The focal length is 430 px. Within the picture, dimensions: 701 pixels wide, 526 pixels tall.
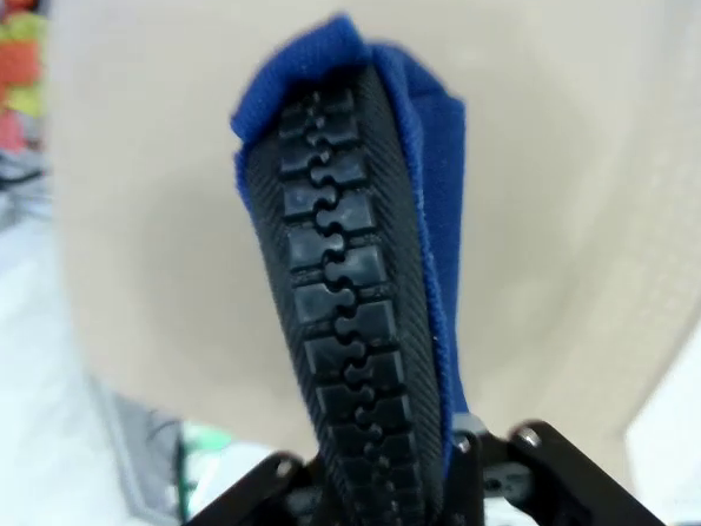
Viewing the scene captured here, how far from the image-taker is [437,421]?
0.074 metres

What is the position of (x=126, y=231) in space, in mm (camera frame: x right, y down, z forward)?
(-144, -21, 249)

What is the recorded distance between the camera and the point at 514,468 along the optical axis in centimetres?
9.5

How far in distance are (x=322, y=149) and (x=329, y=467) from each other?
0.186 feet

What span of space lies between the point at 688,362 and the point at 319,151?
0.900ft

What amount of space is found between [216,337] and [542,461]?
229 mm

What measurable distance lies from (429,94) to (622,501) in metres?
0.122

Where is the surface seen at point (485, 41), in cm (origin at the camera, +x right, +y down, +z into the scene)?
(6.1, -10.1, 17.0)

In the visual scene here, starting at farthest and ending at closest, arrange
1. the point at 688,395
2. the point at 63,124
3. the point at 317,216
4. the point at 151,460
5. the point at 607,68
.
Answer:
1. the point at 151,460
2. the point at 63,124
3. the point at 688,395
4. the point at 607,68
5. the point at 317,216

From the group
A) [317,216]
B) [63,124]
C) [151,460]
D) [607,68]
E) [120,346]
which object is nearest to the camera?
[317,216]

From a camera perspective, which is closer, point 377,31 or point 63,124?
point 377,31

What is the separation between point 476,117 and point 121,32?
0.196 meters

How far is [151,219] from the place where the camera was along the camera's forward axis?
0.241 meters

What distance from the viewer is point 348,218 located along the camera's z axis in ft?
0.212

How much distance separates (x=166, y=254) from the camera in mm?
251

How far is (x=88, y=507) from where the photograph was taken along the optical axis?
167.4 centimetres

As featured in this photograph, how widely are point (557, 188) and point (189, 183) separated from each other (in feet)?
0.645

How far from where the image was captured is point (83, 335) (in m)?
0.303

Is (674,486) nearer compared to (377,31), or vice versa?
(377,31)

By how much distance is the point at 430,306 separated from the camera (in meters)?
0.074

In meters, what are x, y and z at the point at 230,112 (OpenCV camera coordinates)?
(-0.062, -0.077, 0.205)

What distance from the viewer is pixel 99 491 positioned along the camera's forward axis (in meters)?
1.776

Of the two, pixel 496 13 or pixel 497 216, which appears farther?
pixel 497 216
